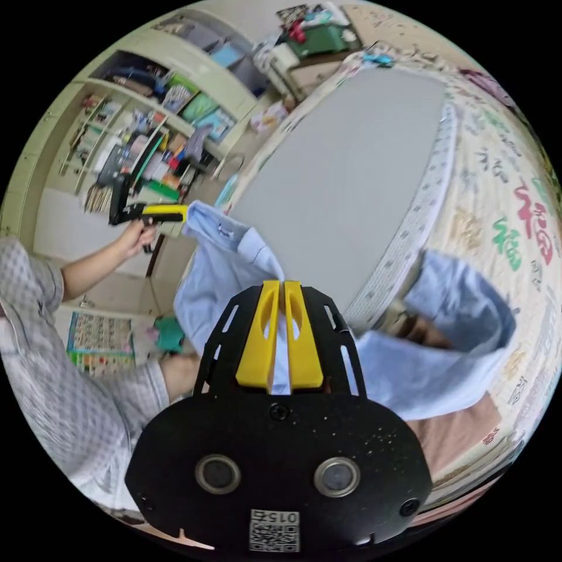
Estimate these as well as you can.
Say which is nearer to the lens: the spot at pixel (168, 182) or the spot at pixel (335, 295). Use a full sentence.

Of the two, the spot at pixel (168, 182) and the spot at pixel (335, 295), the one nearest the camera is the spot at pixel (335, 295).

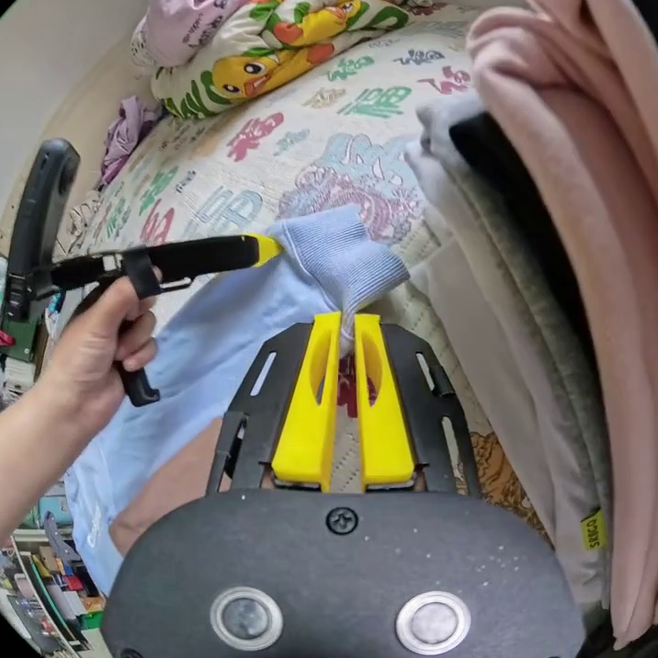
Say which is nearer to the lens: the spot at pixel (515, 493) or the spot at pixel (178, 156). Use a full sentence.

Of the two, the spot at pixel (515, 493) and the spot at pixel (178, 156), the one nearest the camera is the spot at pixel (515, 493).

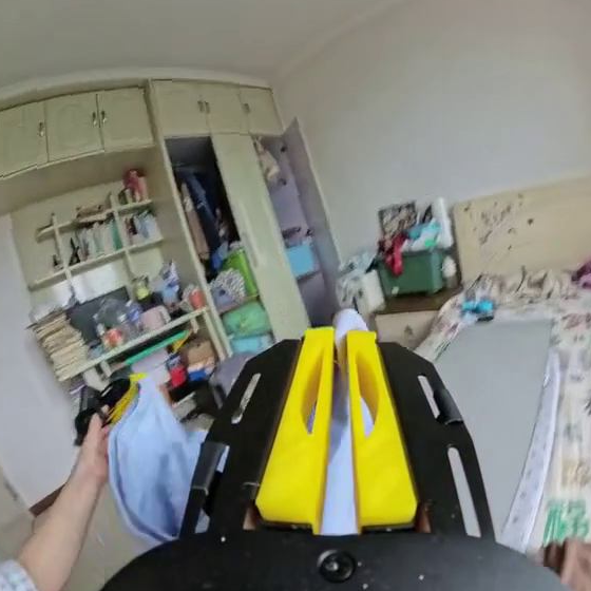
Say which is nearer to the lens: the spot at pixel (151, 236) or the spot at pixel (554, 143). Use a full sentence.

Of the two, the spot at pixel (151, 236) and the spot at pixel (554, 143), the one nearest the camera is the spot at pixel (554, 143).

